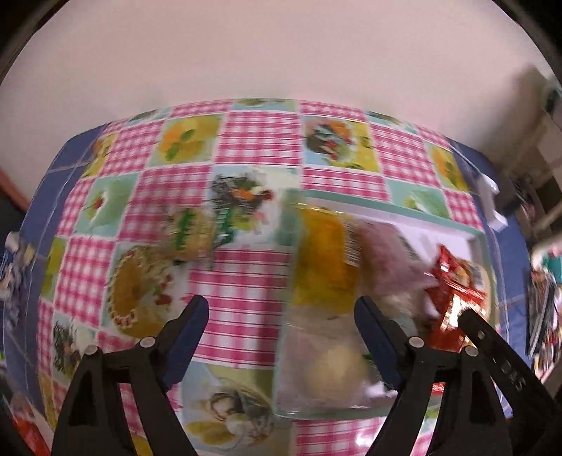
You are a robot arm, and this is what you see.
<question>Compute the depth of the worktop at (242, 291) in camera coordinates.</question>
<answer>218 mm.</answer>
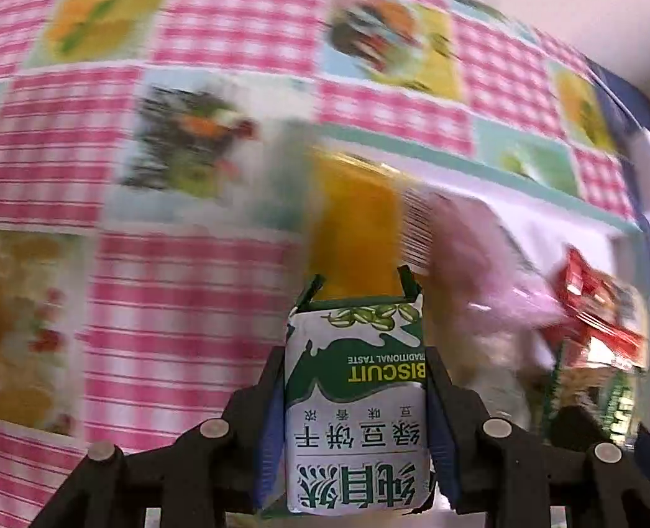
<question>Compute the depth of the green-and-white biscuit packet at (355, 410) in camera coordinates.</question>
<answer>96 mm.</answer>
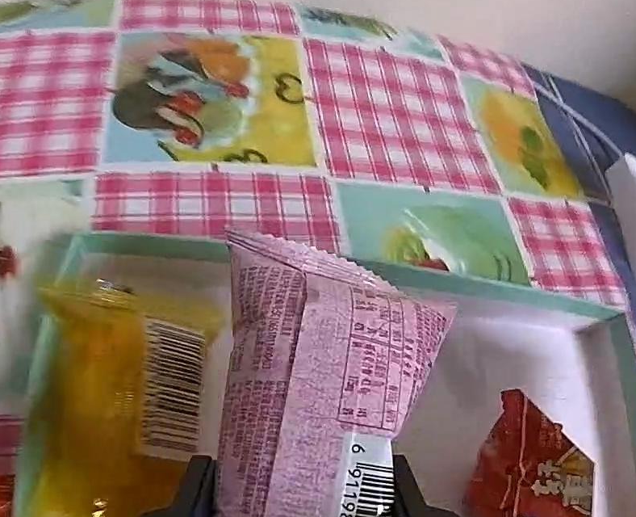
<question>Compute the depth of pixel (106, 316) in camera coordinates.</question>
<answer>154 mm.</answer>
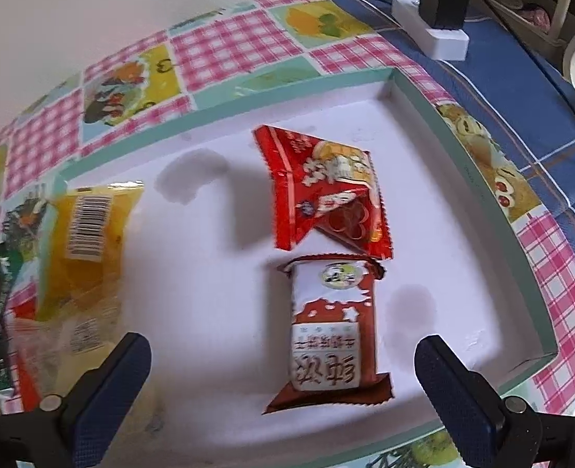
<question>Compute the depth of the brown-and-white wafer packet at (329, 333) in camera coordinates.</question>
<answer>142 mm.</answer>
